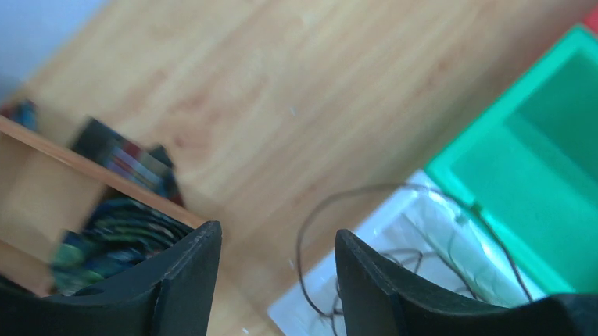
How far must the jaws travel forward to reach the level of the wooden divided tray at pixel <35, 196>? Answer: 8.6cm
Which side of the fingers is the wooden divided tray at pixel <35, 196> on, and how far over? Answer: 19.9cm to the left
